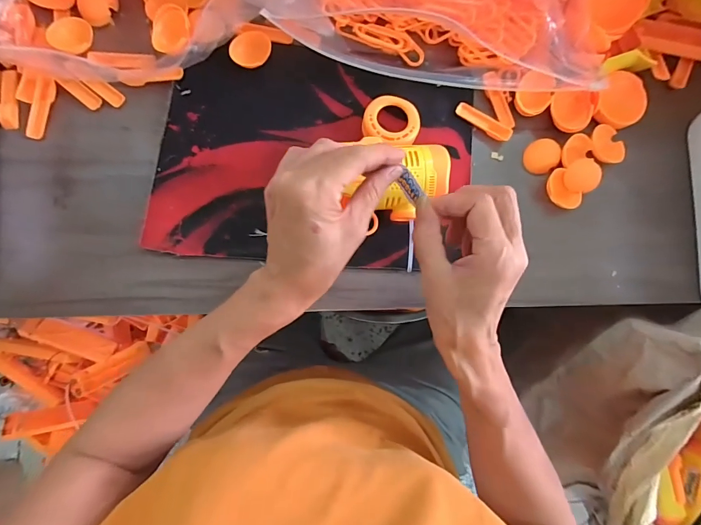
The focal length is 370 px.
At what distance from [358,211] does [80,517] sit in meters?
0.252

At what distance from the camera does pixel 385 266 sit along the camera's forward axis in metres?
0.371

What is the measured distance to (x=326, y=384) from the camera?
40.7cm

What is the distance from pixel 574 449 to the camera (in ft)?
1.345

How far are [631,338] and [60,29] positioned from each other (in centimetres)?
63.0

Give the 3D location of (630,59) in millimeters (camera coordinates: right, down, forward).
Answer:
(292, -212, 393)

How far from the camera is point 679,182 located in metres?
0.412

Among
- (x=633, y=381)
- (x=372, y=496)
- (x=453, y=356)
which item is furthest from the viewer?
(x=633, y=381)

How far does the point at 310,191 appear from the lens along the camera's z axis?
8.67 inches

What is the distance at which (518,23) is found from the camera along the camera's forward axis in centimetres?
38.4

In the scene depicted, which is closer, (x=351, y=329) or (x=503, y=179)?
(x=503, y=179)

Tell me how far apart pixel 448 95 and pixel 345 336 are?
31.97 inches

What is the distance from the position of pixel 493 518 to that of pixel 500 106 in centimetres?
37.7

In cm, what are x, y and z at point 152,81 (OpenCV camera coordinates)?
(-20.0, -18.3, 37.6)

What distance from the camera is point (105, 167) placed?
0.367 m

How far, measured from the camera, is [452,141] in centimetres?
39.3

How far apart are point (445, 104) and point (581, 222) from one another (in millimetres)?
189

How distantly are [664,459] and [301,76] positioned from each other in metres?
0.497

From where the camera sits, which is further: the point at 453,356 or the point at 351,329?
the point at 351,329

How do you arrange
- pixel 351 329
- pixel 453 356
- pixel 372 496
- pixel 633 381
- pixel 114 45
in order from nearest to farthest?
pixel 372 496 → pixel 453 356 → pixel 633 381 → pixel 114 45 → pixel 351 329

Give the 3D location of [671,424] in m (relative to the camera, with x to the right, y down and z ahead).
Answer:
(0.277, 0.140, 0.320)

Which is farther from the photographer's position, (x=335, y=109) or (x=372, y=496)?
(x=335, y=109)

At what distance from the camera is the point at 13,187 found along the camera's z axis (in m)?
0.360
